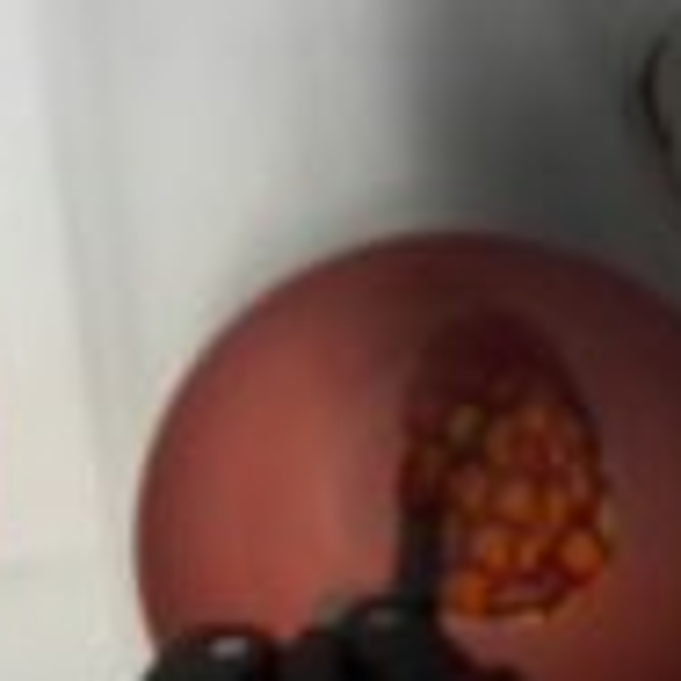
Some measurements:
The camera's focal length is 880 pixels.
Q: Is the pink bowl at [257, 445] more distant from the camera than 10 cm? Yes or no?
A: yes
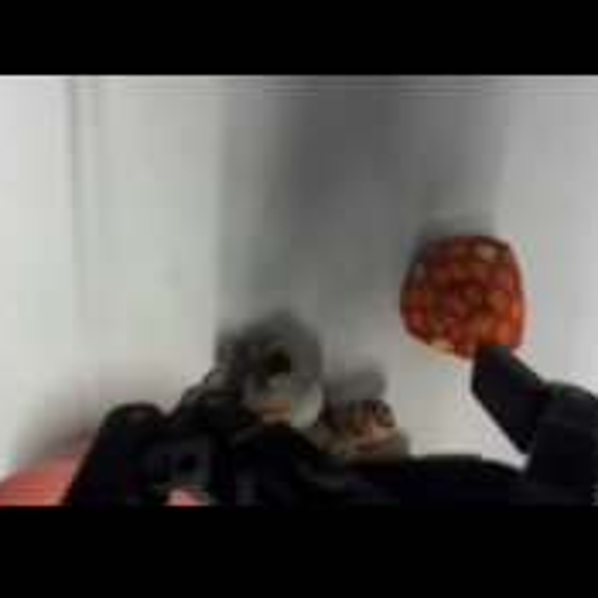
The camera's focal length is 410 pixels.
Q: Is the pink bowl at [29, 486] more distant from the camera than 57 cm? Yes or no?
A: no
